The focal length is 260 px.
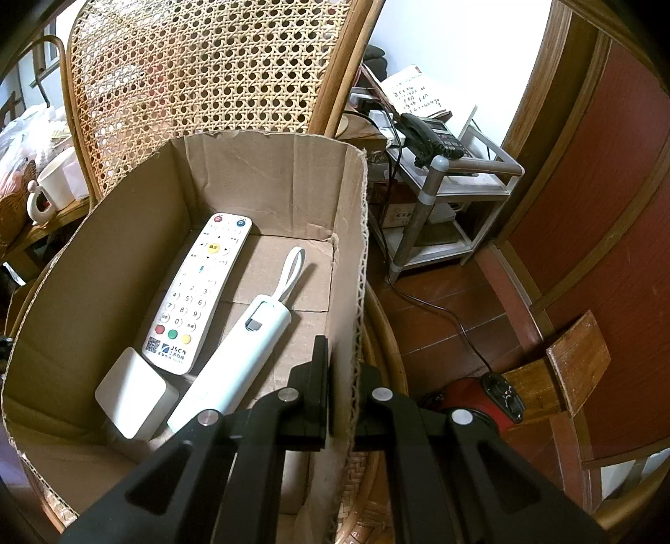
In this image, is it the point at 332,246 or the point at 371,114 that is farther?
the point at 371,114

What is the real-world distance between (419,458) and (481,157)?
0.898m

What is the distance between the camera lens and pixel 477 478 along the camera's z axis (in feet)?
0.132

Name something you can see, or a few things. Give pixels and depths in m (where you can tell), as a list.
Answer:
- telephone (431, 138): 0.478 m
- white block (134, 396): 0.118 m
- white remote (197, 293): 0.176 m
- red appliance (478, 402)

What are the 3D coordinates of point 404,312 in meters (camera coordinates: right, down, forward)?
(0.209, 0.099, 0.735)

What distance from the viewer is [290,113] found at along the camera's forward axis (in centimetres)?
20.7

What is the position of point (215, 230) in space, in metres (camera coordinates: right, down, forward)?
(-0.106, -0.043, 0.214)

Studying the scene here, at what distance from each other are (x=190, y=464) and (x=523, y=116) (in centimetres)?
88.0

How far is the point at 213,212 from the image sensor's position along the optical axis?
22.7 cm

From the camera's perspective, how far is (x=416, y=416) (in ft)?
0.221

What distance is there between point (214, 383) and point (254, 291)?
3.50 inches

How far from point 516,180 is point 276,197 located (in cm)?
65.5

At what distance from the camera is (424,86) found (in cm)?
61.3

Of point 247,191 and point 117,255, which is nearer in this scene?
point 117,255

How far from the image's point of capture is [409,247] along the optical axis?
642 millimetres

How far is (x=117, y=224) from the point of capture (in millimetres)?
128

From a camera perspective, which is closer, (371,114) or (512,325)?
(371,114)

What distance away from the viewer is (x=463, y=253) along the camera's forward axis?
30.53 inches
